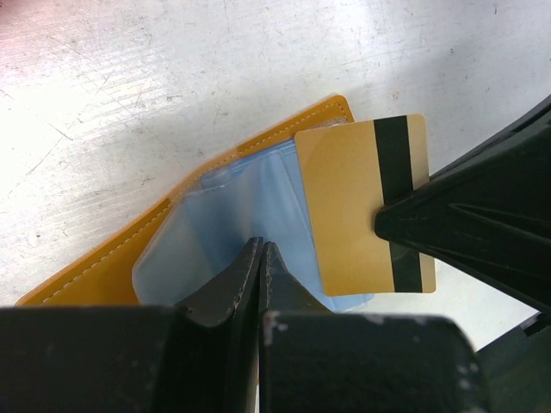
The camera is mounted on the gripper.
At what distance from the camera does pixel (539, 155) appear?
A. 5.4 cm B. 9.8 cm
B.

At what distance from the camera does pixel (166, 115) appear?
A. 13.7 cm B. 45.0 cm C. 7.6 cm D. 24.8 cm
A.

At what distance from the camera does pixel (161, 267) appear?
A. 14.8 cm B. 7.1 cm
A.

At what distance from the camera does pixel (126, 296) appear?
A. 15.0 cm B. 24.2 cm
A.

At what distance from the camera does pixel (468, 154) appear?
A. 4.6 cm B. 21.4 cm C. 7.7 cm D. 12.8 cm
D.

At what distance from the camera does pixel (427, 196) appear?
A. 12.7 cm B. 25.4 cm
A.

